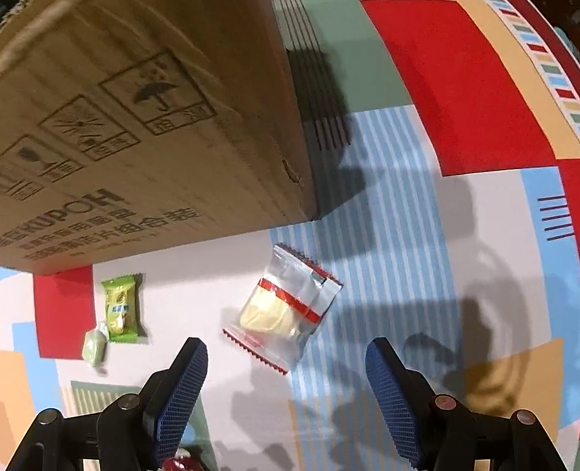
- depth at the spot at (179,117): 0.063 meters
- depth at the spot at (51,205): 0.087 meters
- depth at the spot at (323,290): 0.162 meters
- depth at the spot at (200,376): 0.103 meters
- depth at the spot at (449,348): 0.143 meters
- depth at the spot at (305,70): 0.197 meters
